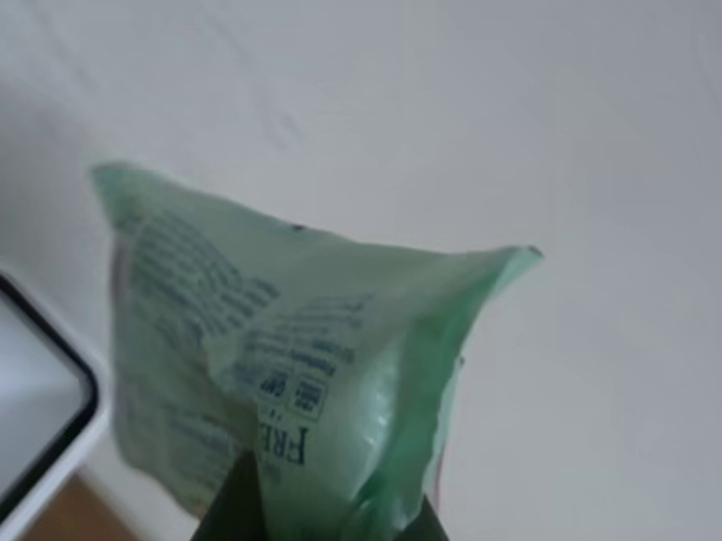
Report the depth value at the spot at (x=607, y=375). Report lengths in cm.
About 24.8 cm.
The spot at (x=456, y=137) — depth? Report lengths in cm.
It's roughly 21.8 cm from the lens.
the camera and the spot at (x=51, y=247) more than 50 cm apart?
No.
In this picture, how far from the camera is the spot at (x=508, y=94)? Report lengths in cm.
It's 21.0 cm away.
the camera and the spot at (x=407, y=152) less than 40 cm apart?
Yes.
